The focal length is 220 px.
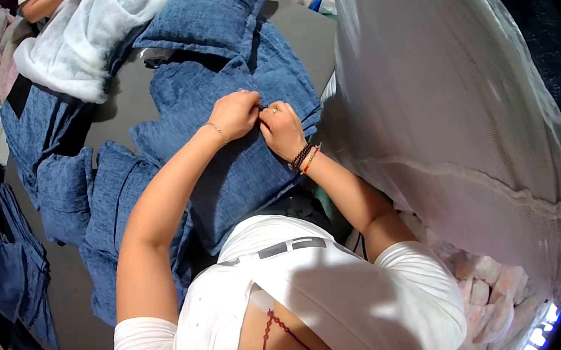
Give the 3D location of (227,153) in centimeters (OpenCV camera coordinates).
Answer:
(-10.0, -4.1, 40.6)

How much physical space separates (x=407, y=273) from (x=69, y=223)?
0.73 metres

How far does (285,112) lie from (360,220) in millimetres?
244

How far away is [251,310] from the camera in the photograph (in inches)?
7.91

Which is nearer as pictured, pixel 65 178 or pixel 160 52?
pixel 65 178

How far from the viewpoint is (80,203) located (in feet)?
1.33

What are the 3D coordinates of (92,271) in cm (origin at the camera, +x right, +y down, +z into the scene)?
(-46.3, 25.6, 36.6)

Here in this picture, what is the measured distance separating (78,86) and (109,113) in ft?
0.46

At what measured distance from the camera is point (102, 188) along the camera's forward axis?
1.287 ft

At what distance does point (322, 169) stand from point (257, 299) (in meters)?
0.26

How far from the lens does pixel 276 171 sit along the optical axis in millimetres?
459

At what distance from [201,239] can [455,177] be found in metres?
0.47

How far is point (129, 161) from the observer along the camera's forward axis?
0.43m

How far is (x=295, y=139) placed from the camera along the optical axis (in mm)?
407

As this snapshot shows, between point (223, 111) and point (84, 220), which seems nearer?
point (223, 111)

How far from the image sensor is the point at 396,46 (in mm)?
217

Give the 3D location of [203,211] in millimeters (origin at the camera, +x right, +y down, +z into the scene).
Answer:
(-158, 77, 433)

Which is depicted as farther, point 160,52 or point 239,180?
point 160,52

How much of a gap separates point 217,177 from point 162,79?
1.176 ft

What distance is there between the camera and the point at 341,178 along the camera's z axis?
15.48 inches

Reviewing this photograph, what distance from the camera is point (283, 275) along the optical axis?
0.712 ft
